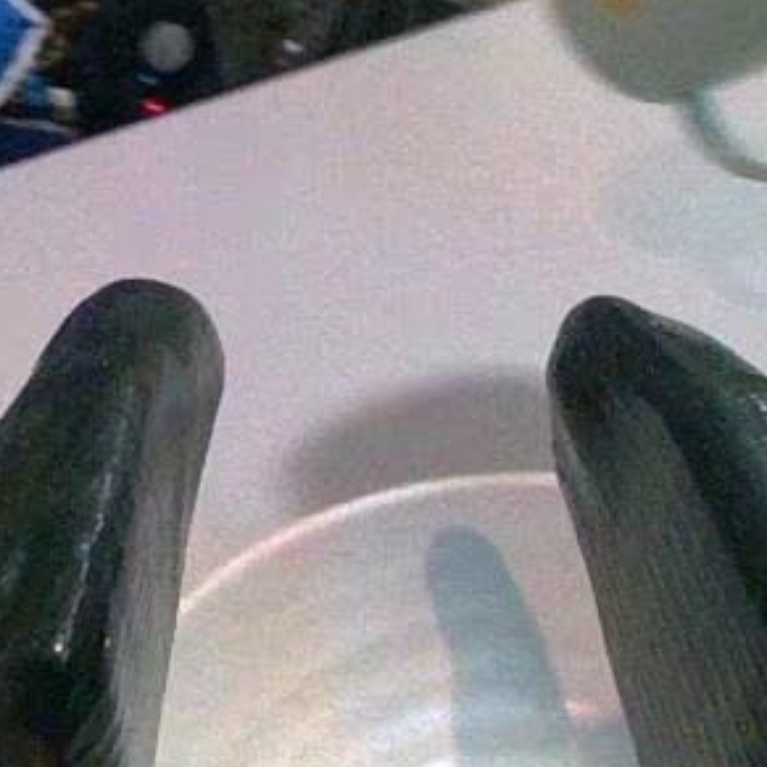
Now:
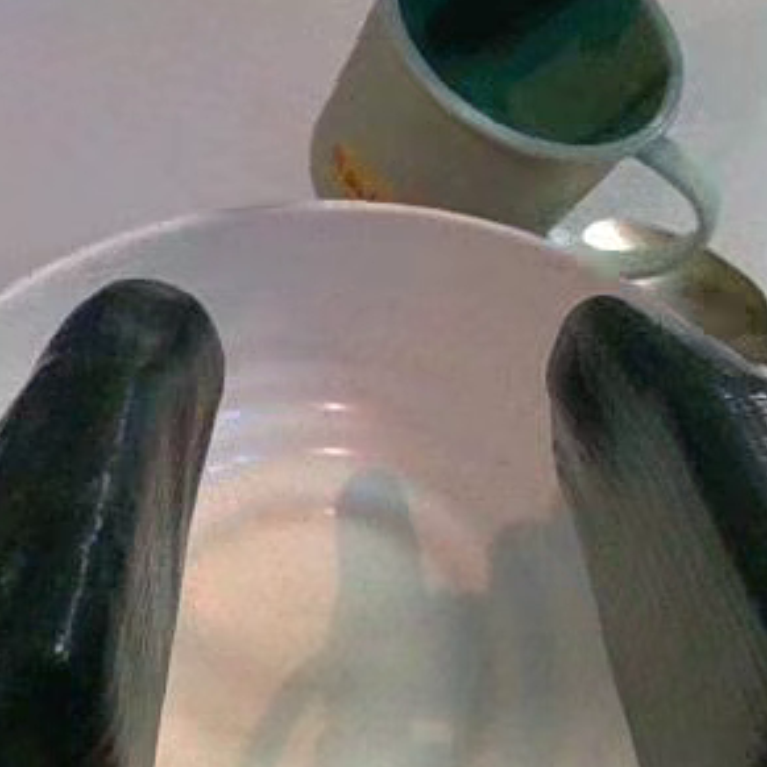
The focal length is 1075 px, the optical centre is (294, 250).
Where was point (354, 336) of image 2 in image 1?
[545, 620]
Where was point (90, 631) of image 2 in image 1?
on the gripper
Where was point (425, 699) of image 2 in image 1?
out of view
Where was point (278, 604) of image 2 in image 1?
out of view
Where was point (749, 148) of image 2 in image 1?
out of view
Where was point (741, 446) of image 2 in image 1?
on the gripper
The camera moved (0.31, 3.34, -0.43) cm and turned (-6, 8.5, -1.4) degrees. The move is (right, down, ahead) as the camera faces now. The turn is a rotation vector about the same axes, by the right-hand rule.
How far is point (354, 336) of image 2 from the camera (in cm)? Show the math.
Same point in image 1: (545, 620)
Lens distortion: small
Without the rotation = (545, 620) rotated by (6, -8.5, 1.4) degrees = (369, 495)
Disparity in y = 495 - 336 = 159 px
Pixels from centre = 495 - 250 = 245 px
Depth = (focal length · move down - pixels from centre · move ahead) / disparity = (1075 · 3.34 - 245 · (-0.43)) / 159 = (3590.5 - (-105.35)) / 159 = 3695.85 / 159 = 23.2 cm
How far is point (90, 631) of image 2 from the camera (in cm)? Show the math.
Same point in image 1: it moves with the camera, so can't triangulate
Estimated depth ≈ 5.9 cm
